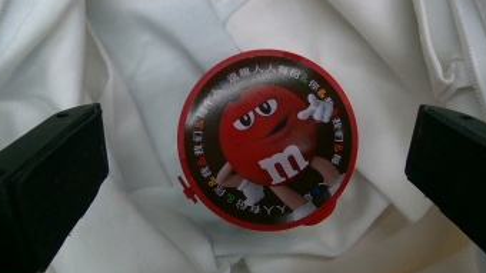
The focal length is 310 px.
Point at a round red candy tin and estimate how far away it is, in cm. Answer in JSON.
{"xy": [269, 140], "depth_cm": 10.7}
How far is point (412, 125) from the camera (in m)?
0.175
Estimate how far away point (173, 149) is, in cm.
18.4
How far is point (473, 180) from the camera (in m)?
0.072
